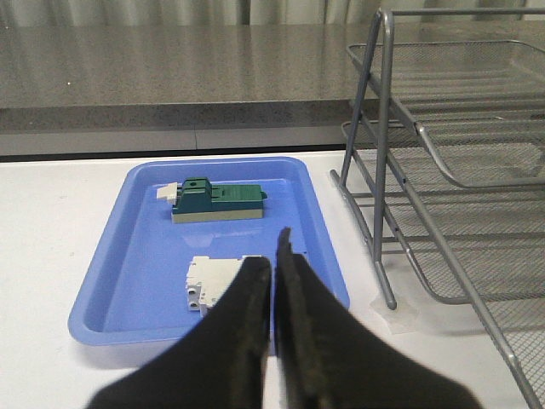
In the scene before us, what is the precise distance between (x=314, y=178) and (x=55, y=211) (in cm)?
37.5

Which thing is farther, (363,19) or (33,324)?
(363,19)

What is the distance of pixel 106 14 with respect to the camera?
46.21 inches

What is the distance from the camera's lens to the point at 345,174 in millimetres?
605

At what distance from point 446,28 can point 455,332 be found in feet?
3.243

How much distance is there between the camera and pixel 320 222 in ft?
1.665

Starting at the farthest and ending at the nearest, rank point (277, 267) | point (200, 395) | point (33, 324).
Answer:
point (33, 324) > point (277, 267) > point (200, 395)

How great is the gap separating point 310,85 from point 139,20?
2.186ft

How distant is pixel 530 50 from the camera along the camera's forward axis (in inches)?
23.25

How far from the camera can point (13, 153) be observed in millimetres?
697

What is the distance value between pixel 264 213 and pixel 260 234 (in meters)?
0.046

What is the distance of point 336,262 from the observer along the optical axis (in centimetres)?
44.9

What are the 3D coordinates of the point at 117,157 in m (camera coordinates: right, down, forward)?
(-0.266, -0.048, 0.714)

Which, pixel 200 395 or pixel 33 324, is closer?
pixel 200 395

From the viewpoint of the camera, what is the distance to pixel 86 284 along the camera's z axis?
0.421m

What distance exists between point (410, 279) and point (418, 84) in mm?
256

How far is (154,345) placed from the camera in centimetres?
39.0

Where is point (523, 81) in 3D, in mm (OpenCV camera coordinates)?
(332, -138, 560)

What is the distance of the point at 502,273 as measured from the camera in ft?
1.520

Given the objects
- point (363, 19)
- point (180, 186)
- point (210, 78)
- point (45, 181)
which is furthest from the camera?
point (363, 19)

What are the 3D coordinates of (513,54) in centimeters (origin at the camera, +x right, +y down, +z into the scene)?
(34.9, -19.0, 61.2)

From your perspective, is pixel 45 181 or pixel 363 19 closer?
pixel 45 181

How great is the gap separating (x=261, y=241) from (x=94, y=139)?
0.360 m
